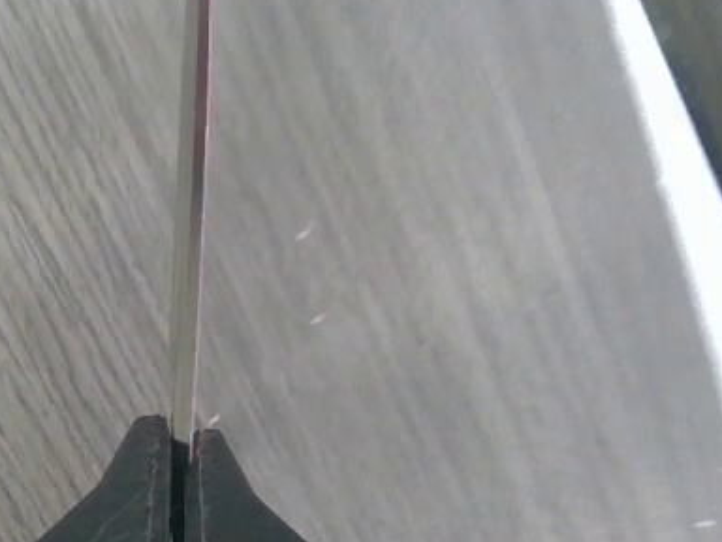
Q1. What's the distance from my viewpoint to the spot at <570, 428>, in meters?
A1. Roughly 0.239 meters from the viewpoint.

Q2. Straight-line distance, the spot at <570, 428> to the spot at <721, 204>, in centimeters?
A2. About 7.8 centimeters apart.

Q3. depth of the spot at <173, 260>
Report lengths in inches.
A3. I'd estimate 7.2 inches.

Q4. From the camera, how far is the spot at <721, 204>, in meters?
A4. Estimated at 0.259 meters.

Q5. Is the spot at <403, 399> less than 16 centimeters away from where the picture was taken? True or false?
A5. false

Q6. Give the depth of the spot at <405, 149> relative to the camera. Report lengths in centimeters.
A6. Somewhere near 21.1 centimeters.

